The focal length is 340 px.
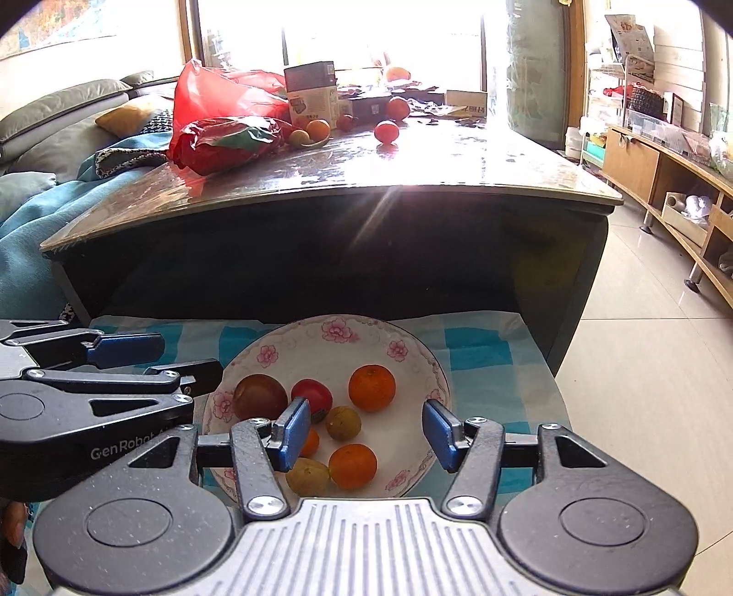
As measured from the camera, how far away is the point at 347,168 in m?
0.27

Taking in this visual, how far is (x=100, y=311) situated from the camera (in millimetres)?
363

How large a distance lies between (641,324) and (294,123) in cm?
91.3

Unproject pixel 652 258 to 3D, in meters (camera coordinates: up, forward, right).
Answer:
(0.239, 0.892, 1.040)

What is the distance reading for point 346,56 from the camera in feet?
6.37

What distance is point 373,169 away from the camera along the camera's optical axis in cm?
25.7

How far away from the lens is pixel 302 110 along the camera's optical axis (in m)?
0.49

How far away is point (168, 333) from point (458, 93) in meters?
0.69

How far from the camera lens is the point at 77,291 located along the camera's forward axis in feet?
1.12

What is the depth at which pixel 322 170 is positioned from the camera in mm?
269

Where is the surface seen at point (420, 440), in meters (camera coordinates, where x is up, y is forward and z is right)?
(-0.077, 0.215, 0.036)

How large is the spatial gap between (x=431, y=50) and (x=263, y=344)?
8.413ft

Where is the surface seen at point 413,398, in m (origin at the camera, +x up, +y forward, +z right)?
(-0.054, 0.245, 0.035)

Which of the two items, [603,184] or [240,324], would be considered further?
[240,324]

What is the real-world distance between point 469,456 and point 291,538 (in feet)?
0.15

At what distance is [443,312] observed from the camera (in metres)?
0.32

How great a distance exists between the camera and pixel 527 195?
0.723 ft

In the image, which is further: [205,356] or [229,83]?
[229,83]

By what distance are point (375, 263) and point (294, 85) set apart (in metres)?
0.42

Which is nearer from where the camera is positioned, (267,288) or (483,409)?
(483,409)

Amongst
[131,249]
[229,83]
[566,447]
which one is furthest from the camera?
[229,83]

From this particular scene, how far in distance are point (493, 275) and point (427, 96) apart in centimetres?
62.6

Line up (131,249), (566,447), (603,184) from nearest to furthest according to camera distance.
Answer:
(566,447), (603,184), (131,249)
